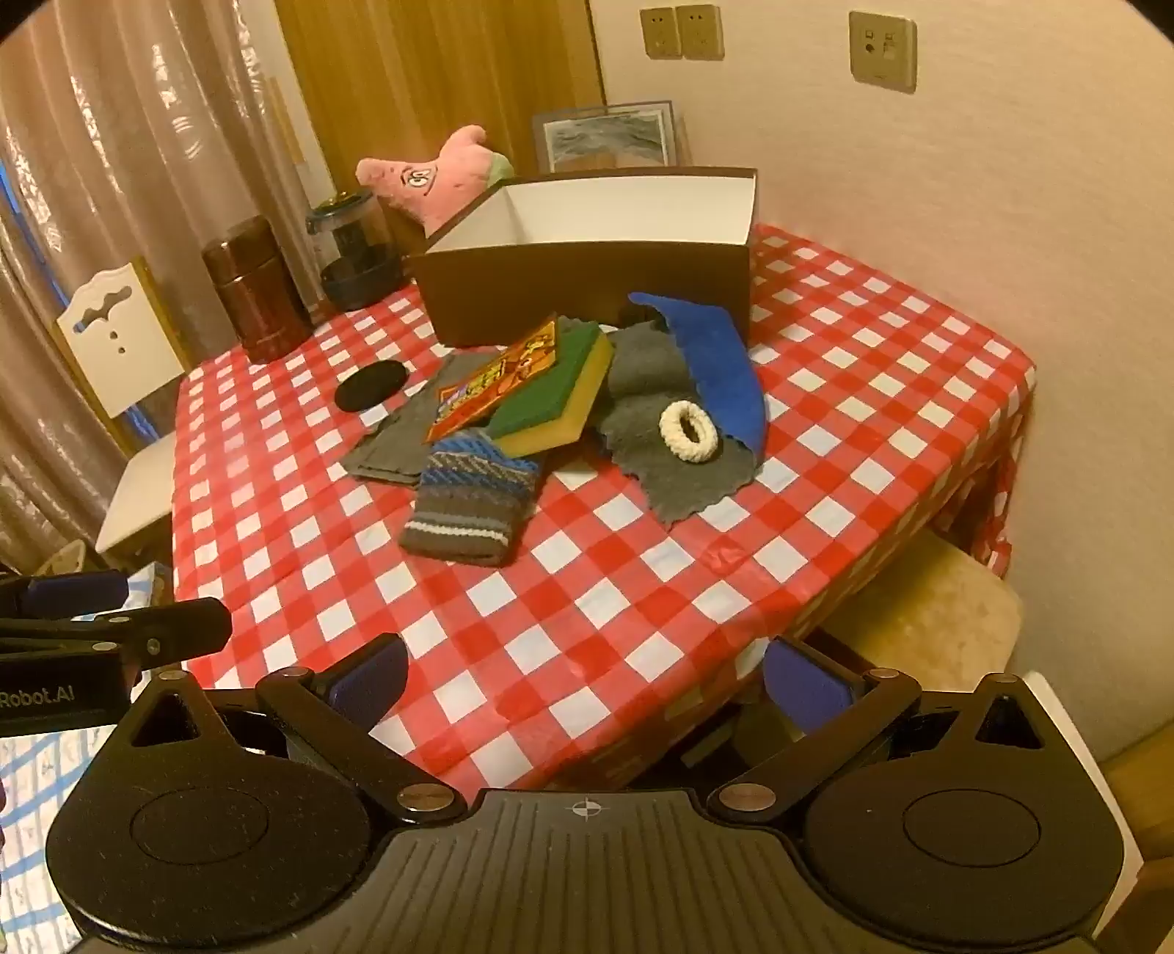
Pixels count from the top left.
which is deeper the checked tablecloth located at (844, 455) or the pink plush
The pink plush.
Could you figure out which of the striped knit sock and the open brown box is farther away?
The open brown box.
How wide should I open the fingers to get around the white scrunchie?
0.051 m.
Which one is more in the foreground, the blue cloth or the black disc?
The blue cloth.
